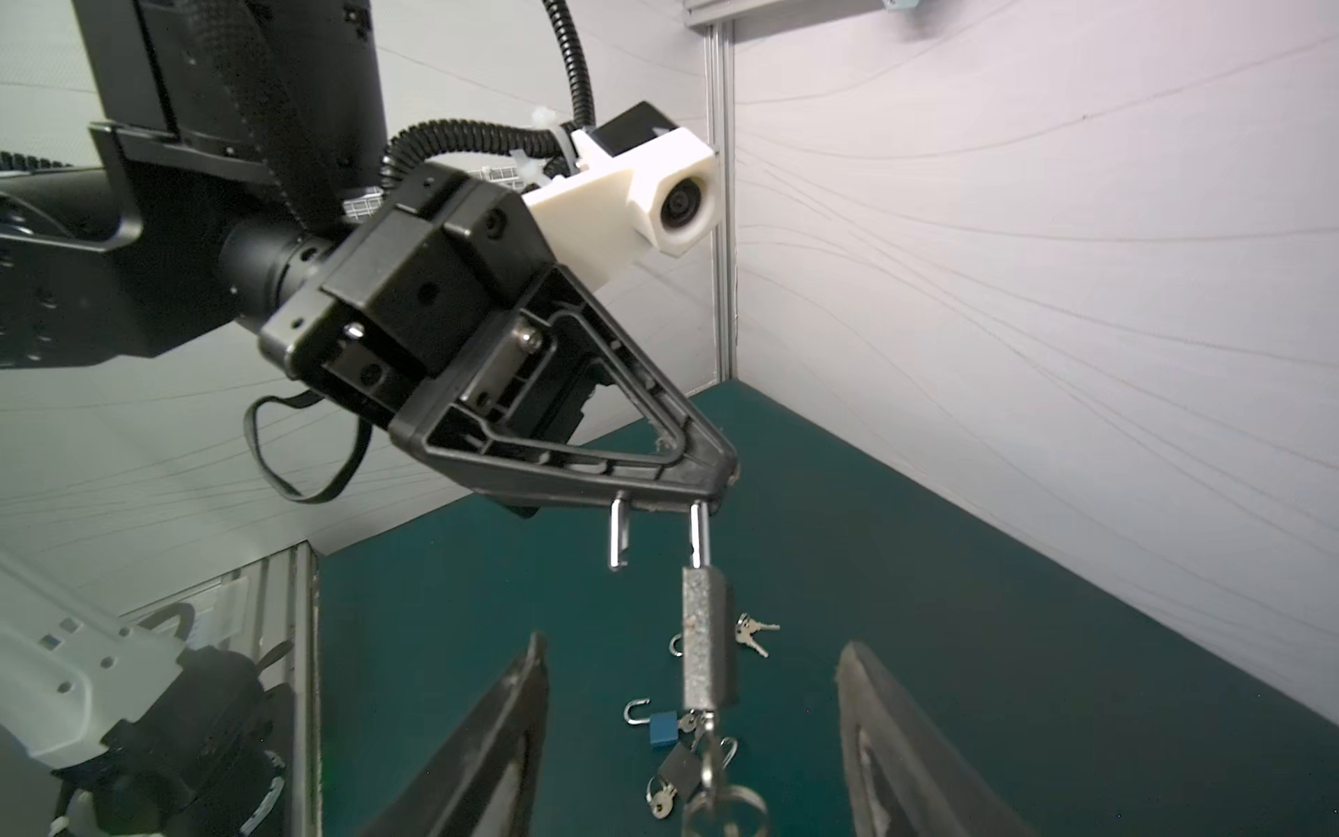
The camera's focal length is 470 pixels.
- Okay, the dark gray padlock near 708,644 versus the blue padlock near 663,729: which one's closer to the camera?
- the dark gray padlock
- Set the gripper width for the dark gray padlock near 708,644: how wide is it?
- 1.2 centimeters
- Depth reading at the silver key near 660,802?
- 37.3 centimeters
